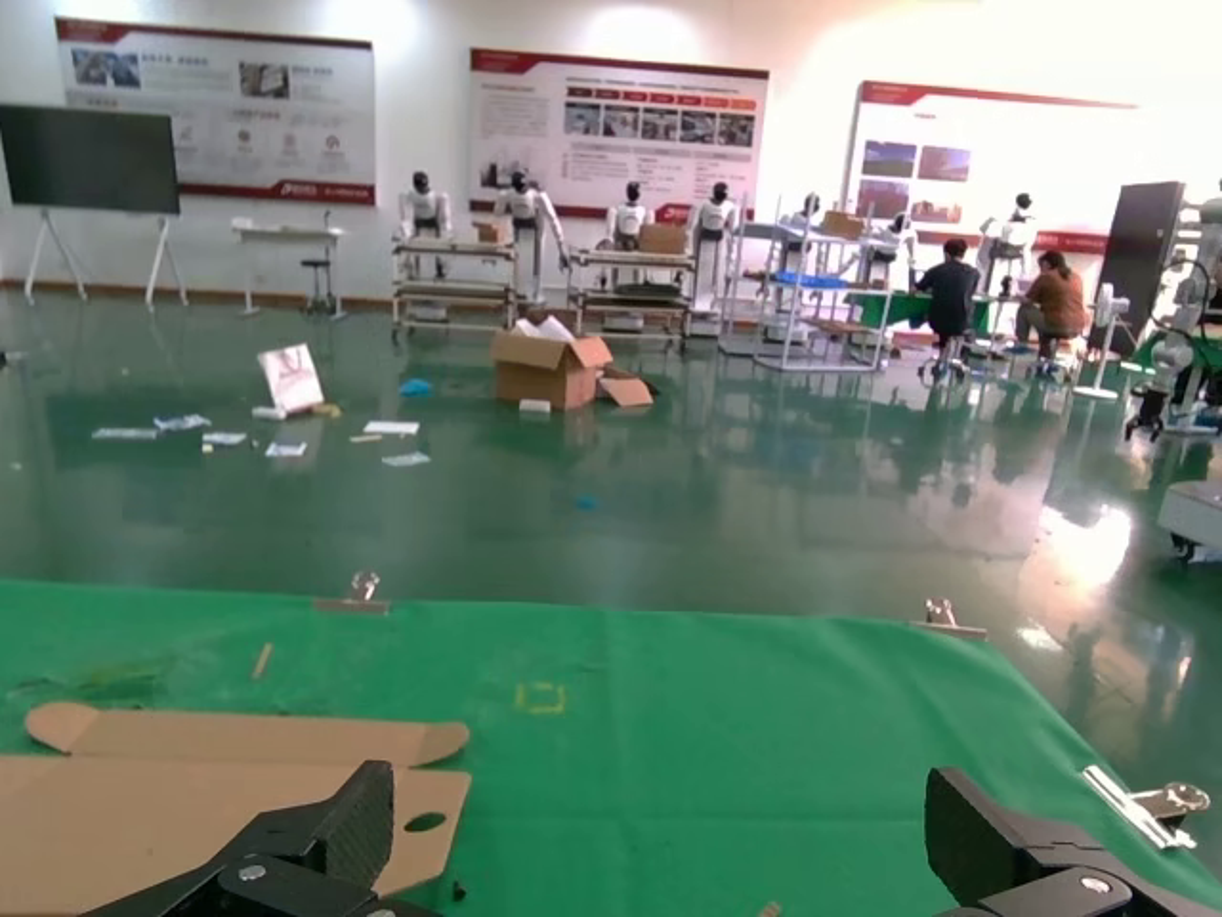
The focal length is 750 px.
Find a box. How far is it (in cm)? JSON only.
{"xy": [548, 371], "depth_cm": 433.6}
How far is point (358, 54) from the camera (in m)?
5.969
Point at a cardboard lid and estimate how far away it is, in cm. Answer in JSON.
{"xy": [69, 726], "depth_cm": 52.7}
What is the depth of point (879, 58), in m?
6.179
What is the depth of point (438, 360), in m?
5.675
